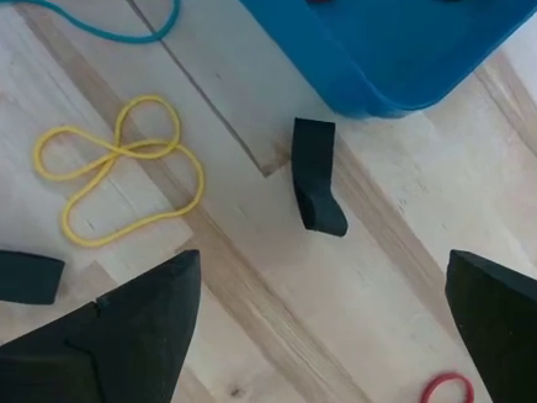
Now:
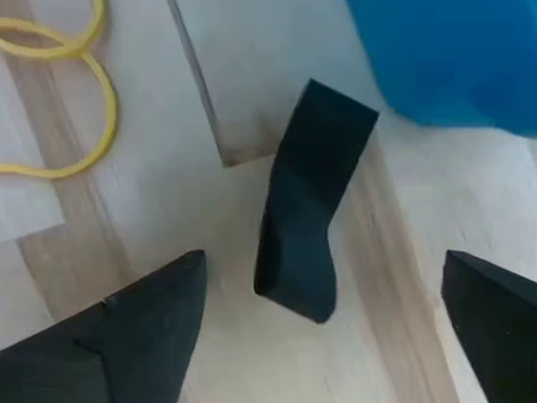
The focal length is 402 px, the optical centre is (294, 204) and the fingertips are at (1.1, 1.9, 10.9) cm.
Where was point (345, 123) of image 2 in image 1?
[320, 134]
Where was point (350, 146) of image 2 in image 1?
[326, 144]
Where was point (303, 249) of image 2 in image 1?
[322, 203]
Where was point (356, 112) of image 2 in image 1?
[323, 127]
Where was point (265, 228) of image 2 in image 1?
[298, 200]
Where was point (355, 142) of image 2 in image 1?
[328, 141]
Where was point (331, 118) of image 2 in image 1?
[312, 134]
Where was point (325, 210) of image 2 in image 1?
[326, 181]
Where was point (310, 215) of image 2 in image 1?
[320, 185]
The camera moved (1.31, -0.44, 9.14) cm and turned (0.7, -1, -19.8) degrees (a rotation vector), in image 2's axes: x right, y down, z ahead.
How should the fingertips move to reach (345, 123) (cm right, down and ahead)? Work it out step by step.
Same point in image 1: (320, 134)
Lens distortion: small
Corrected for the turn = (320, 134) rotated by (-0.7, 1, 19.8) degrees = (348, 153)
Disparity in y = 153 − 123 = 30 px
Pixels from centre = 153 − 204 = -51 px
Depth = (focal length × move down − pixels from centre × move ahead) / disparity = (402 × (-0.44) − (-51) × 9.14) / 30 = (-176.88 − (-466.14)) / 30 = 289.26 / 30 = 9.6 cm
Right of the camera = (x − centre x) × depth / focal length = (345 − 294) × 9.6 / 402 = 1.2 cm
Down from the camera = (y − centre y) × depth / focal length = (123 − 204) × 9.6 / 402 = -1.9 cm
Offset = (right, down, depth) − fingertips = (1.2, -1.9, 9.6) − (1.1, 1.9, 10.9) = (0.1, -3.8, -1.3) cm
Between the fingers? no
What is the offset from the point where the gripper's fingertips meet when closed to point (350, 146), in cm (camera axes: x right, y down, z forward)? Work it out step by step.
Same point in image 1: (326, 144)
Lens distortion: small
Corrected for the turn = (326, 144) rotated by (-0.7, 1, 19.8) degrees = (350, 164)
Disparity in y = 164 − 146 = 18 px
Pixels from centre = 164 − 204 = -40 px
Depth = (focal length × move down − pixels from centre × move ahead) / disparity = (402 × (-0.44) − (-40) × 9.14) / 18 = (-176.88 − (-365.6)) / 18 = 188.72 / 18 = 10.5 cm
Right of the camera = (x − centre x) × depth / focal length = (350 − 294) × 10.5 / 402 = 1.5 cm
Down from the camera = (y − centre y) × depth / focal length = (146 − 204) × 10.5 / 402 = -1.5 cm
Offset = (right, down, depth) − fingertips = (1.5, -1.5, 10.5) − (1.1, 1.9, 10.9) = (0.4, -3.4, -0.4) cm
Between the fingers? no
